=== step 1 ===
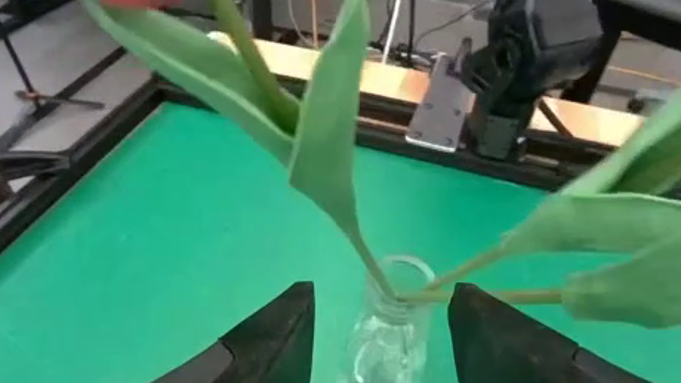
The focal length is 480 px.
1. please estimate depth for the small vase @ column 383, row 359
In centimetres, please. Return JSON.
{"answer_cm": 27.1}
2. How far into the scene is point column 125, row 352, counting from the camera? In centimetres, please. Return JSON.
{"answer_cm": 32.1}
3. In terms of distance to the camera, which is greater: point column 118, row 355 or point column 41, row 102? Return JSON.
{"answer": "point column 41, row 102"}
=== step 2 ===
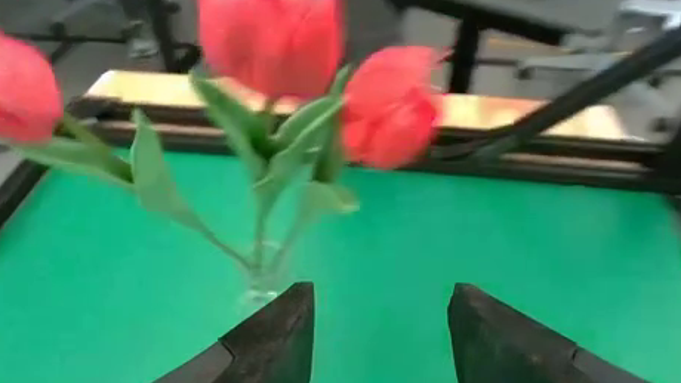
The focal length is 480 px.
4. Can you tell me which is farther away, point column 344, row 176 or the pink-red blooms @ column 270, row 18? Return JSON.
{"answer": "point column 344, row 176"}
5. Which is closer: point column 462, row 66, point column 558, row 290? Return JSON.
{"answer": "point column 558, row 290"}
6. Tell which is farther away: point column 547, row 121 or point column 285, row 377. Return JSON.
{"answer": "point column 547, row 121"}
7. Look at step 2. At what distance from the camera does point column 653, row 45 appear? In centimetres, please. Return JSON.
{"answer_cm": 45.8}
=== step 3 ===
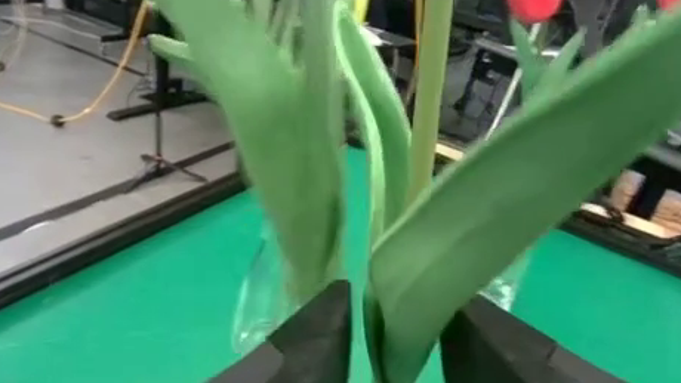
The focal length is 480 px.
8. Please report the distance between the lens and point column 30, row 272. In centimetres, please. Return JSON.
{"answer_cm": 38.9}
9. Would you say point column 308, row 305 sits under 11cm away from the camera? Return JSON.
{"answer": true}
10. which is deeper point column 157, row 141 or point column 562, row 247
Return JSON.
{"answer": "point column 157, row 141"}
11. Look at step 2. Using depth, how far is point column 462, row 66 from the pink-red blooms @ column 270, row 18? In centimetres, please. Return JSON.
{"answer_cm": 139.6}
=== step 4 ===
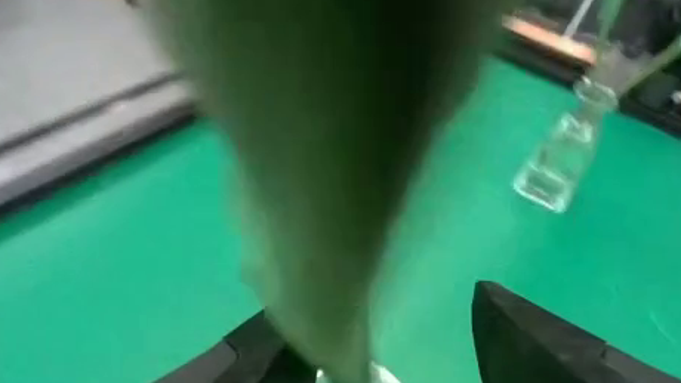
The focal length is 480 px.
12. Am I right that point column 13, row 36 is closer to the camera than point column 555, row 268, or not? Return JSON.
{"answer": false}
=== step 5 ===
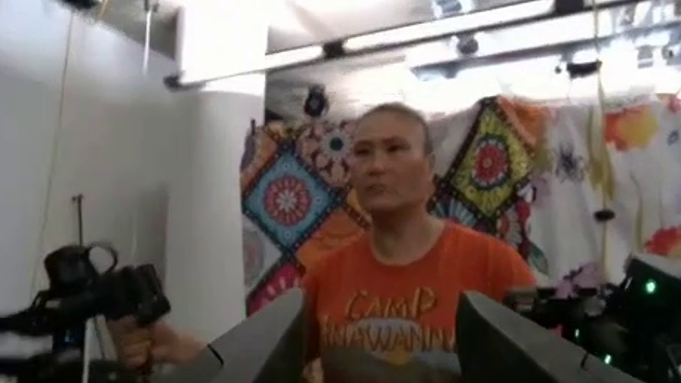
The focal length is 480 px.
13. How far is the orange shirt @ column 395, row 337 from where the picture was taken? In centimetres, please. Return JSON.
{"answer_cm": 82.3}
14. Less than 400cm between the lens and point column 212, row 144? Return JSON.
{"answer": true}
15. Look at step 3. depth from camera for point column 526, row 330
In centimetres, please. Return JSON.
{"answer_cm": 7.8}
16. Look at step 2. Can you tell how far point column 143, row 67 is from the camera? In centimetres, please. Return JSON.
{"answer_cm": 245.2}
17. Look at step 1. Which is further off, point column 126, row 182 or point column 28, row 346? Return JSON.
{"answer": "point column 126, row 182"}
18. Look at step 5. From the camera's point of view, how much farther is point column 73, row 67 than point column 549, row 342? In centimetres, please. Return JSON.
{"answer_cm": 308.4}
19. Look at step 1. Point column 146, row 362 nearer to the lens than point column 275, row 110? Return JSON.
{"answer": false}
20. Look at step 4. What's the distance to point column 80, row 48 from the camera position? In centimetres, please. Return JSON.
{"answer_cm": 220.1}
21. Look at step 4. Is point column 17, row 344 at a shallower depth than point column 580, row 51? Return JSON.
{"answer": true}
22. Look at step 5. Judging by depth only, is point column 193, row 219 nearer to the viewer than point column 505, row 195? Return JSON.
{"answer": false}
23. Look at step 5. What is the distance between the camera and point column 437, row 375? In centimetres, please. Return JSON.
{"answer_cm": 78.2}
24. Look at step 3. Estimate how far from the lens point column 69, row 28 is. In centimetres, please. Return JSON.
{"answer_cm": 416.1}
